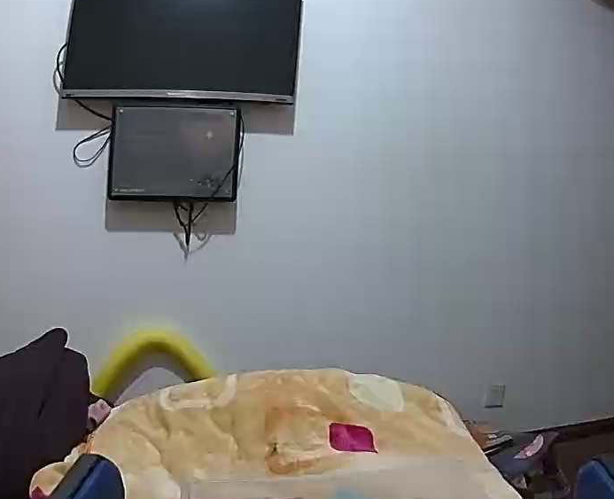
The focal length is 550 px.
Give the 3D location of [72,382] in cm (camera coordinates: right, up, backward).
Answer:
(-47.5, -25.5, -99.8)

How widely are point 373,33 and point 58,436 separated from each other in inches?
61.71

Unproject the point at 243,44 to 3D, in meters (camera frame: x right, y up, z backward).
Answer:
(-0.206, 0.643, -1.620)

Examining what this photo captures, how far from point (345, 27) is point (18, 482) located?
163.3cm

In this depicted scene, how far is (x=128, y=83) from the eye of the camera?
5.084ft

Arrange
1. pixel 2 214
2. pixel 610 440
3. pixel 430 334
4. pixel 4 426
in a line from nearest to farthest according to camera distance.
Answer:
pixel 4 426 < pixel 2 214 < pixel 430 334 < pixel 610 440

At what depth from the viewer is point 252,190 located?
1735 millimetres

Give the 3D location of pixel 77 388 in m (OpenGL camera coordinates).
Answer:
(-0.464, -0.267, -0.997)

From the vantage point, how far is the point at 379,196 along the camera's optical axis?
183.3 centimetres

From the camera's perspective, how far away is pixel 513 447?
62.97 inches

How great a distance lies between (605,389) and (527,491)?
0.865m

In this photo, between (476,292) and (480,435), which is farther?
(476,292)

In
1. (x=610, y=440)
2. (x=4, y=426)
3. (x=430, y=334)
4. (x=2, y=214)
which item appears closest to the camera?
(x=4, y=426)

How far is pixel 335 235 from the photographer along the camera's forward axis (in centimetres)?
180.9

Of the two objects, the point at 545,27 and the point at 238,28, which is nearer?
the point at 238,28

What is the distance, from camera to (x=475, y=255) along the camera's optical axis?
6.350 feet

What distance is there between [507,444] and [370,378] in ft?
2.658

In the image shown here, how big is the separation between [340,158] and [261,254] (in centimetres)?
41.0

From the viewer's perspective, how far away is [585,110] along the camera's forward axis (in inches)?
79.16

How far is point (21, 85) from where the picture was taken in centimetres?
153.4

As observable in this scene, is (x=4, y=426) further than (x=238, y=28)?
No

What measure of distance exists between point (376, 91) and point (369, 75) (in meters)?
0.061

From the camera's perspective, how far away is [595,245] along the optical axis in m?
2.069
